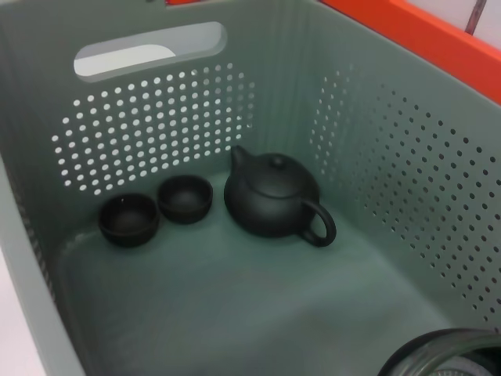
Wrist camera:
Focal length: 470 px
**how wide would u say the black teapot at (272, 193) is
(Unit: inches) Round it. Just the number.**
3

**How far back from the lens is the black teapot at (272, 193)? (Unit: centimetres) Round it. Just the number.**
38

